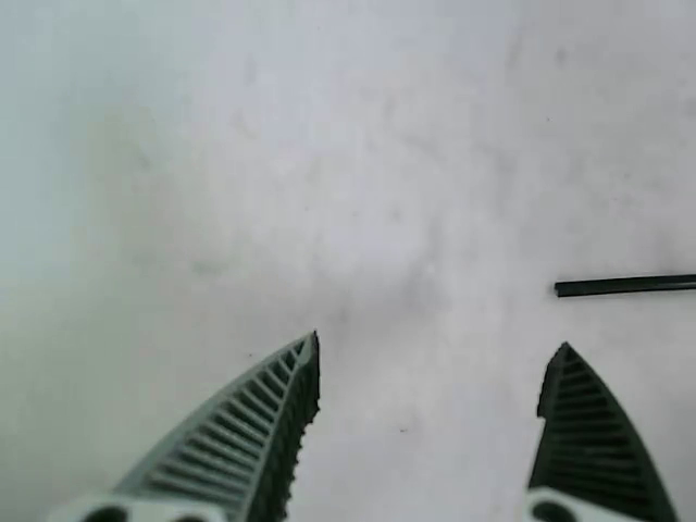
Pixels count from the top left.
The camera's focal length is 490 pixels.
Find the real distance, not the image one, between pixel (445, 471) and pixel (138, 348).

About 10.2 cm.

In terms of depth, which comes first from the camera: pixel (445, 471) or pixel (25, 106)?

I'd say pixel (445, 471).

What's the distance to pixel (327, 355) from the camera position?

About 15.2 cm.

For this image, determine the depth of pixel (288, 211).

15.7 cm, roughly.

What's the distance to pixel (547, 250) from the camera position?

14.9 cm.

Compute the depth of pixel (138, 348) in camera coordinates.

It's about 15.8 cm away.

What's the camera's distance to pixel (346, 119)?

Close to 15.8 cm.

